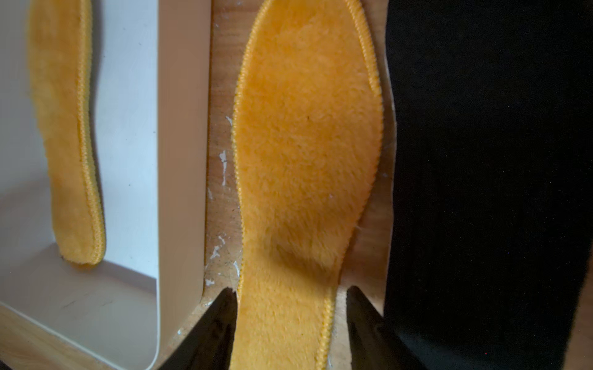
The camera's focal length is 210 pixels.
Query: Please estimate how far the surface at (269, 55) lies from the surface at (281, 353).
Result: 16.2 cm.
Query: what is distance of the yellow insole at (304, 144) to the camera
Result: 11.0 cm.
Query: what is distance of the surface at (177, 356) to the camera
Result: 6.0 cm.
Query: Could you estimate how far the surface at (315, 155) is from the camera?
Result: 10.9 cm.
